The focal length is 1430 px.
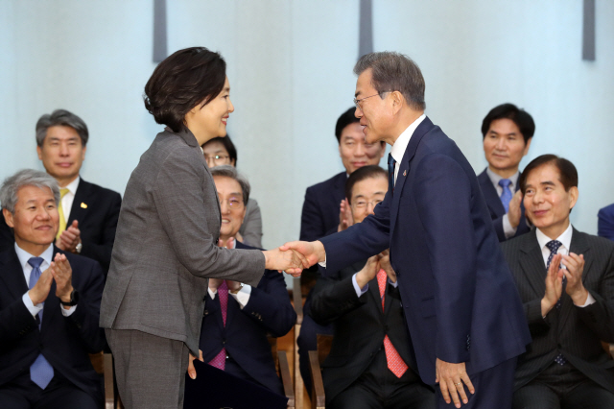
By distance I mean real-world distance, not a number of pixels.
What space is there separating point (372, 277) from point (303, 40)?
13.6 feet

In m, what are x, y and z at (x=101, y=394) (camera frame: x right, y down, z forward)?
(-0.89, 0.82, 6.15)

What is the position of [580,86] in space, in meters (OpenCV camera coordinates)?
(1.93, -0.83, 10.06)

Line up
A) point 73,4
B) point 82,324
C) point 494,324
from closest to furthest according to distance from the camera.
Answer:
point 494,324 → point 82,324 → point 73,4

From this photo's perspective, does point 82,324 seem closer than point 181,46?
Yes

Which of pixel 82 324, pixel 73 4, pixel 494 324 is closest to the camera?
pixel 494 324

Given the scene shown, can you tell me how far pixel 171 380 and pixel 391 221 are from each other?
94cm

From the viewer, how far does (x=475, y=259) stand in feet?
13.8

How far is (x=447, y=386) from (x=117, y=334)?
1000mm

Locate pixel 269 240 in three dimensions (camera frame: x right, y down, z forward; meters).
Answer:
(-0.27, 0.25, 10.00)

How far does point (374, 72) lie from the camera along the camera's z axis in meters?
4.84

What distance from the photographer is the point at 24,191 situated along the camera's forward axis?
656cm

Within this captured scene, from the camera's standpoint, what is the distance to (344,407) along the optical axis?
5859 mm

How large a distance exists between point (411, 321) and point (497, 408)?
1.28ft

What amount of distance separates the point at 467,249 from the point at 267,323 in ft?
6.93

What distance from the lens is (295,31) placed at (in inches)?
390

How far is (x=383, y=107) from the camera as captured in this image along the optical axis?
15.6ft

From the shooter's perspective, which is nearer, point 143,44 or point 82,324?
point 82,324

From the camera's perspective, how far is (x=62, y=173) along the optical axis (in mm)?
8180

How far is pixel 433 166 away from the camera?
4.27 m

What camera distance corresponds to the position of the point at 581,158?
10.1 metres

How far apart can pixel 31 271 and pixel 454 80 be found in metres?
4.54

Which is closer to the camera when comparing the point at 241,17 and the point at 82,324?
the point at 82,324
